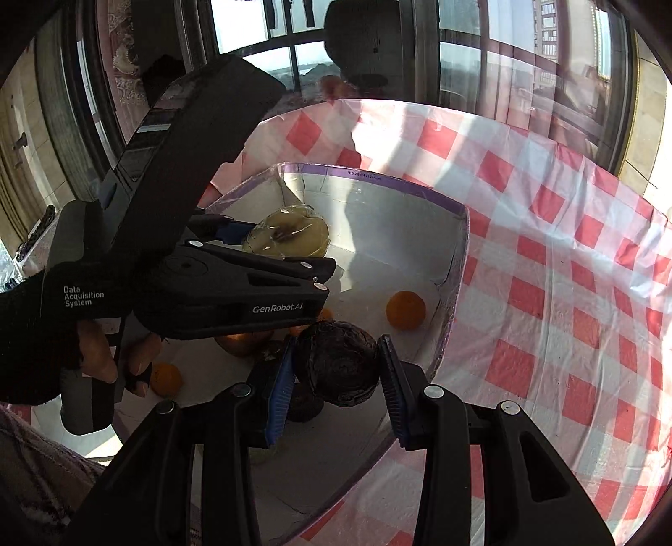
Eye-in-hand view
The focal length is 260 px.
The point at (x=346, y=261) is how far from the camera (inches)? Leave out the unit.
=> 13.4
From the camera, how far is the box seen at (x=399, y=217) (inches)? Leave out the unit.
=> 10.9
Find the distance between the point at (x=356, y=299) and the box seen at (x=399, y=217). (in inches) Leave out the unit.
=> 4.2
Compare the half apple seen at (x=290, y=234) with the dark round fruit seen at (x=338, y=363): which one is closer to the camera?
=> dark round fruit
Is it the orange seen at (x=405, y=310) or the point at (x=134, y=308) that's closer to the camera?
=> point at (x=134, y=308)
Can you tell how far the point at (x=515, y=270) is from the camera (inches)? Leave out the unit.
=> 12.1
